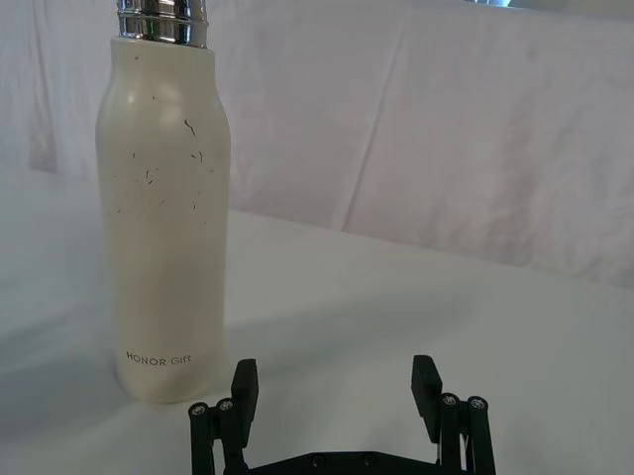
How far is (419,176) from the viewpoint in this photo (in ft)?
1.80

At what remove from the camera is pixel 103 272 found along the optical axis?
37.1 cm

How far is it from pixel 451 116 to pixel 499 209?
0.490 feet

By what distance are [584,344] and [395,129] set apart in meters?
0.34

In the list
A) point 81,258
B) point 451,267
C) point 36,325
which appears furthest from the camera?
point 451,267

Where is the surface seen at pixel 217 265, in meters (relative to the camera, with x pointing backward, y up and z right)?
(-0.227, -0.013, -0.060)

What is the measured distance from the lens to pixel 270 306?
1.172 feet

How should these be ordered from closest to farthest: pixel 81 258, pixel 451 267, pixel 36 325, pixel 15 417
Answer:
1. pixel 15 417
2. pixel 36 325
3. pixel 81 258
4. pixel 451 267

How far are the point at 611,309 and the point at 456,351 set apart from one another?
0.803 feet

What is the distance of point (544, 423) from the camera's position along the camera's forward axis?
0.880 ft

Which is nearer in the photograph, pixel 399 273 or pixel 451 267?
pixel 399 273

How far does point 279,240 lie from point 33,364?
290 millimetres

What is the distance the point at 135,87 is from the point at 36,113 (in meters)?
0.63

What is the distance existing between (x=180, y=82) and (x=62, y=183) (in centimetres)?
51.7

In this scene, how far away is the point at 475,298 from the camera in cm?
42.2

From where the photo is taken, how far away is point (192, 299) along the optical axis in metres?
0.22

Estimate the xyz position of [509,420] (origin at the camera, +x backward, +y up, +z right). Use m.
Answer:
(-0.267, -0.122, 0.130)

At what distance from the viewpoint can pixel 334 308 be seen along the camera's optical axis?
0.37m

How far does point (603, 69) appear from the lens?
0.47 m

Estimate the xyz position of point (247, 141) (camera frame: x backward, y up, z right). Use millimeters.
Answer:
(-587, 155, -111)

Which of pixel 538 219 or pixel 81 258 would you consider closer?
pixel 81 258

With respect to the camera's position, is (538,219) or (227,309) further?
(538,219)

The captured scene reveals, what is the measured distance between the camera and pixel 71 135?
0.65m
